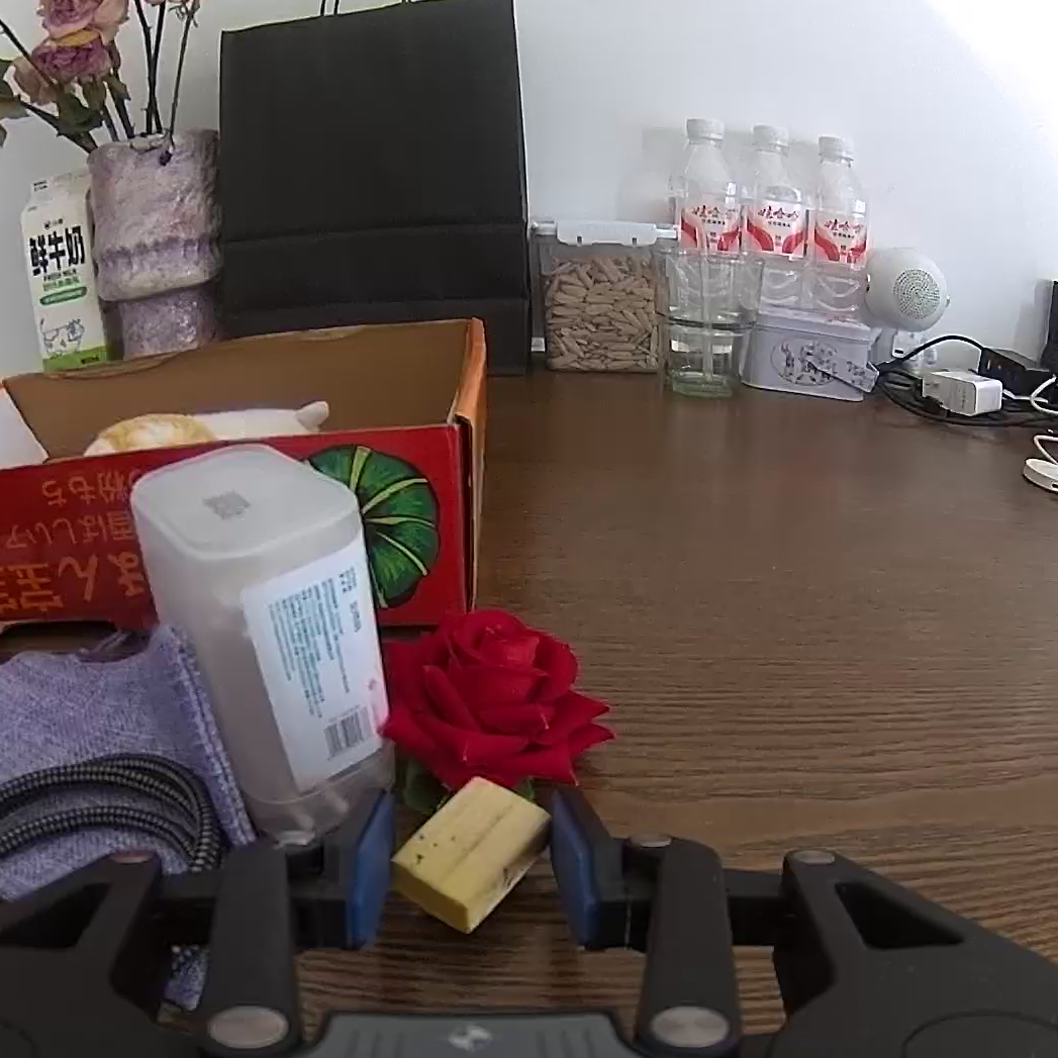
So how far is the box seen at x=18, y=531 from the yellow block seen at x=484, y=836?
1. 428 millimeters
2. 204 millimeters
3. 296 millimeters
2
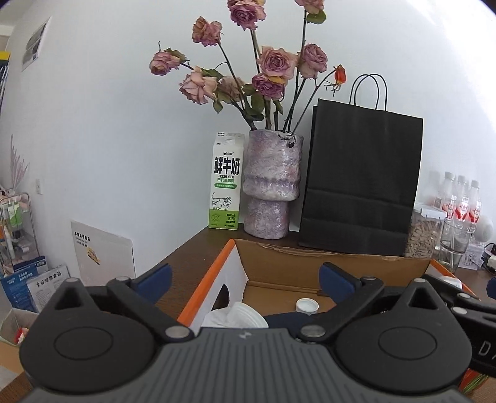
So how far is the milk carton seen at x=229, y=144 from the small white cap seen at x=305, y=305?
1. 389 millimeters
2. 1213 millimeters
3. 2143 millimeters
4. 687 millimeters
1
